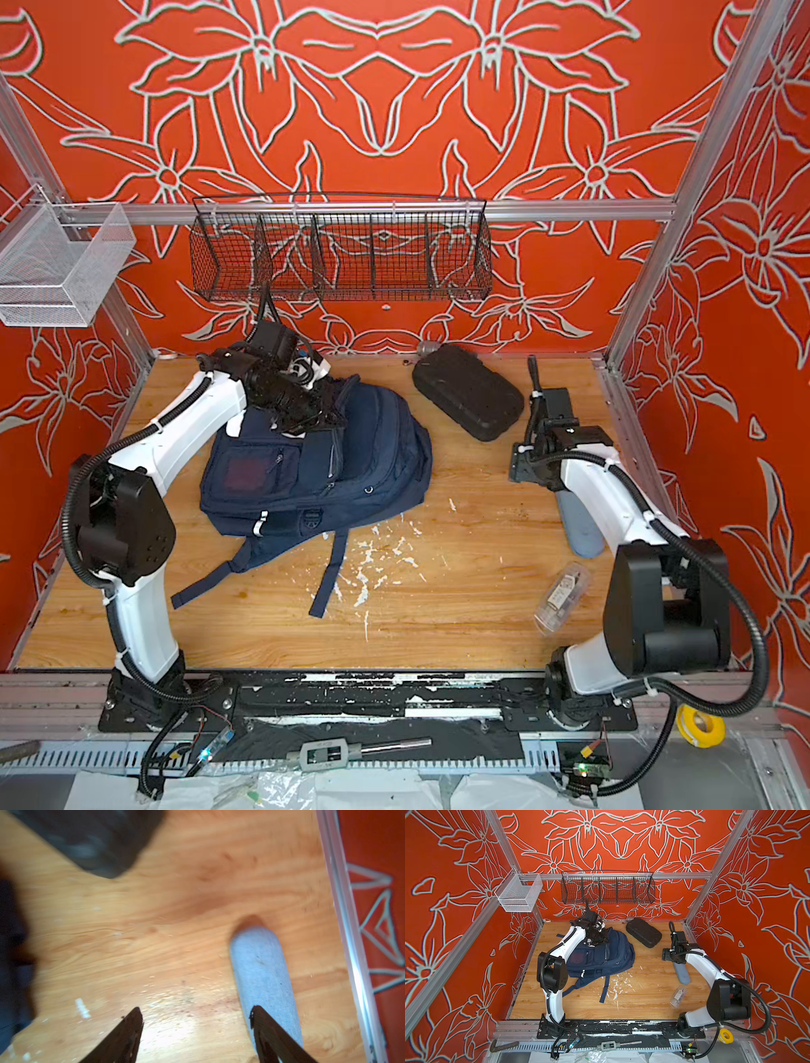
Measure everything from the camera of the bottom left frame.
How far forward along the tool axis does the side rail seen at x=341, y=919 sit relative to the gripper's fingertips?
5.2 in
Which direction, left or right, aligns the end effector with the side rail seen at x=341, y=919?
right
